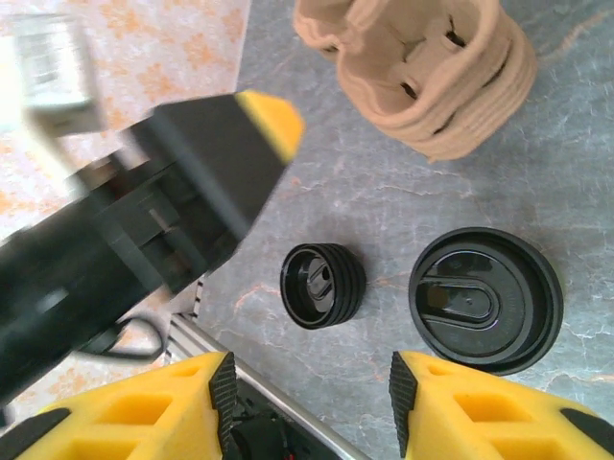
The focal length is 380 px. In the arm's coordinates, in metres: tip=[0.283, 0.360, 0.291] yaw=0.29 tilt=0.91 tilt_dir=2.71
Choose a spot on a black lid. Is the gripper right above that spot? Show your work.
Black lid: pixel (484, 297)
Spot straight below the gripper: (507, 311)
Gap right in the image ≈ -0.014 m
Gap up in the image ≈ 0.006 m
Image right, in the arm's axes = (cos(yaw), sin(yaw)) = (cos(0.29), sin(0.29)) = (0.958, 0.286)
Image up, in the arm's axes = (-sin(yaw), cos(yaw)) = (-0.286, 0.958)
Move = gap right · image right + gap up · image up = -0.014 · (0.958, 0.286) + 0.006 · (-0.286, 0.958) = (-0.015, 0.002) m
New position = tip + move = (0.283, 0.360) + (-0.015, 0.002) = (0.268, 0.362) m
Length of the move = √((-0.015)² + 0.002²) = 0.015 m
Lined up (within 0.02 m)? 0.015 < 0.02, so yes
